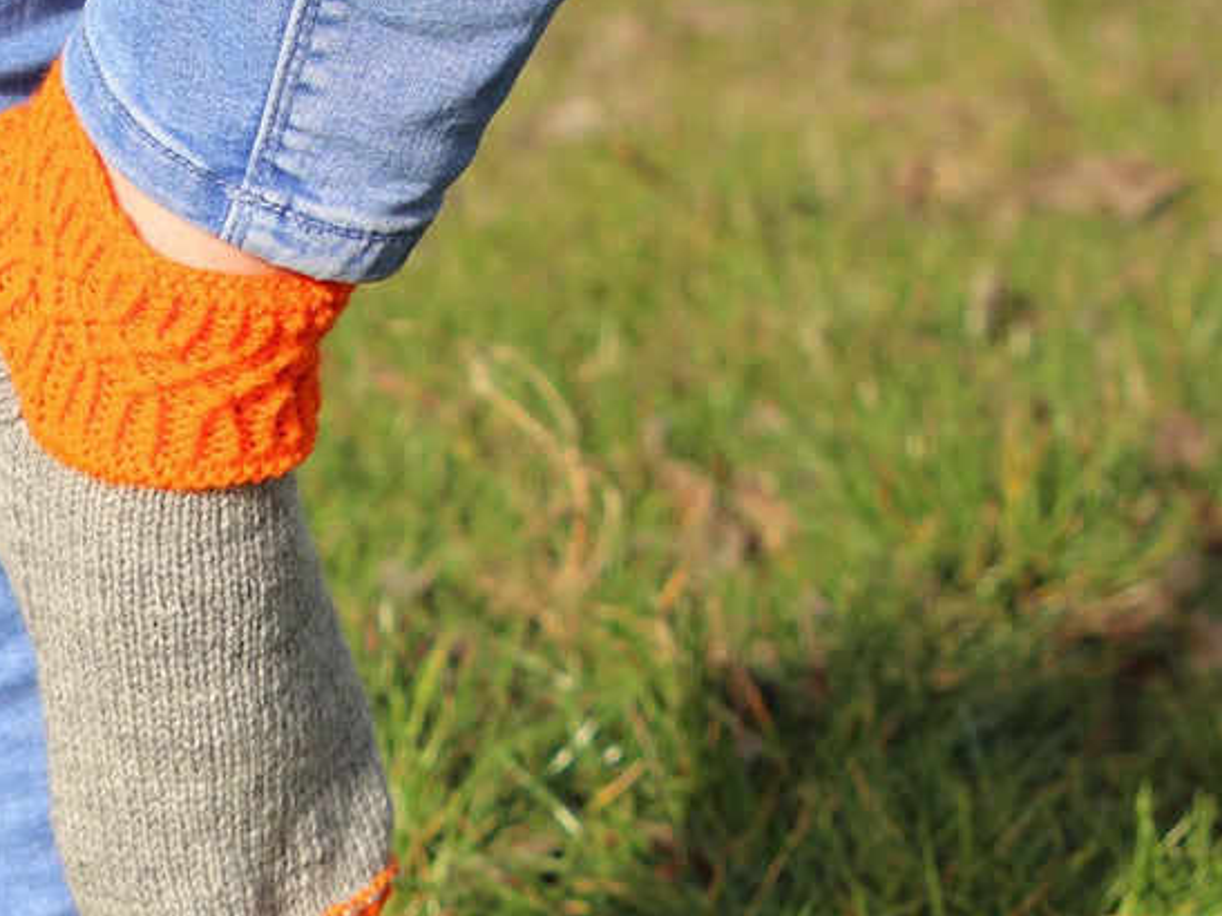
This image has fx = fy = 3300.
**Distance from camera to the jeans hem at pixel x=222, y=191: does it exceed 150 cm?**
No.

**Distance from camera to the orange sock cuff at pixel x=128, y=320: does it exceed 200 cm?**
No.

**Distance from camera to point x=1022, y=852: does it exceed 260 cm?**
No.

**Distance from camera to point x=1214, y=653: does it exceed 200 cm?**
No.

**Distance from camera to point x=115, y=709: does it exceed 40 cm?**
Yes.

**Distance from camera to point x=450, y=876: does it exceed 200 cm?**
No.

